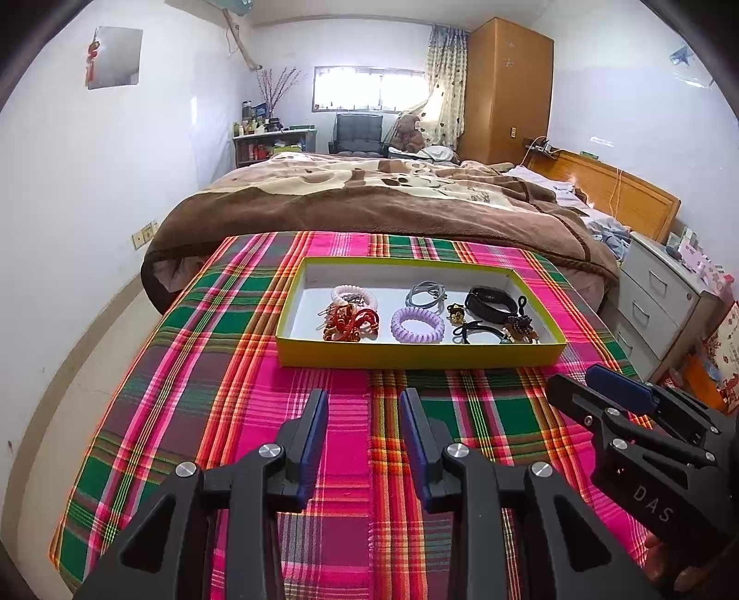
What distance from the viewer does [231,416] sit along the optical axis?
0.195 m

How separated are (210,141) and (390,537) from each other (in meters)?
2.541

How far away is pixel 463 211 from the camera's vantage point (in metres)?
0.836

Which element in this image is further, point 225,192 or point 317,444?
point 225,192

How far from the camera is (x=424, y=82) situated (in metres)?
2.041

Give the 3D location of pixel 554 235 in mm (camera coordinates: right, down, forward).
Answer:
(645, -302, 786)

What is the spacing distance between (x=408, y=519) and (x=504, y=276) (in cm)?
32.0

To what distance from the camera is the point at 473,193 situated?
3.499 feet

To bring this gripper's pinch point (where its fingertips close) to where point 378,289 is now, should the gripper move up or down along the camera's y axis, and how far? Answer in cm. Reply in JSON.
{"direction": "up", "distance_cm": 7.5}

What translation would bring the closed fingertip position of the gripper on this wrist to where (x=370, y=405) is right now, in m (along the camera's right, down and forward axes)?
(0.004, 0.030, 0.084)

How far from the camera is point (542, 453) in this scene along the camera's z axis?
0.583ft

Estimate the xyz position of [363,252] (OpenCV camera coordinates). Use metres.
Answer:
(-0.004, -0.106, 0.419)

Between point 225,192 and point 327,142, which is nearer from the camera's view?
point 225,192

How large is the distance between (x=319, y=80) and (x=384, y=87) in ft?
2.180

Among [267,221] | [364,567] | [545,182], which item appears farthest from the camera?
[545,182]

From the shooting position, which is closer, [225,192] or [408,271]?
[408,271]

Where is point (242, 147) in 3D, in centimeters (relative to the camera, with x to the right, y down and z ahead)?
(-118.6, -167.3, 214.9)

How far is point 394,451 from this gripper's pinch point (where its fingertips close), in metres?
0.080

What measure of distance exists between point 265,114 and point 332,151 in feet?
2.845

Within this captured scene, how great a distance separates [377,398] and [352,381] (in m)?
0.026

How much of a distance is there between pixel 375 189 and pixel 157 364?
0.852 m

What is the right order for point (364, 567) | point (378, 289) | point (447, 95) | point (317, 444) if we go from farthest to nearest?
point (447, 95) > point (378, 289) > point (364, 567) > point (317, 444)

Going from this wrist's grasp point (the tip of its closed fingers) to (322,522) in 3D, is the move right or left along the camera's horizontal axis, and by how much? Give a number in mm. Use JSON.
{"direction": "left", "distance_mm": 27}

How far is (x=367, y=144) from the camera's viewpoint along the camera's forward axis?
2.318 m

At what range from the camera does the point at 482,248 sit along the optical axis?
47.1cm

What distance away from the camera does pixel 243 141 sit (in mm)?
2117

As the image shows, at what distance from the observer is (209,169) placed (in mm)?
1759
